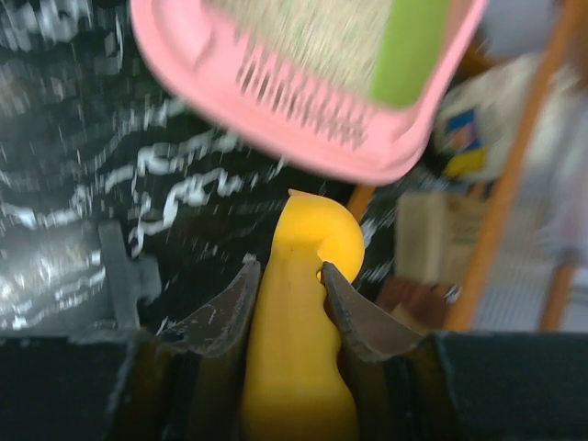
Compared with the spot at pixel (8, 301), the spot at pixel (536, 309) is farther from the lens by 79 millimeters.
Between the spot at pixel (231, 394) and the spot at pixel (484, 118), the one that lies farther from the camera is the spot at pixel (484, 118).
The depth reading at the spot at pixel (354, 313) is 90 millimeters.
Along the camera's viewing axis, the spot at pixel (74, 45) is 285 millimeters out.
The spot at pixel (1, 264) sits 264 millimeters from the camera.
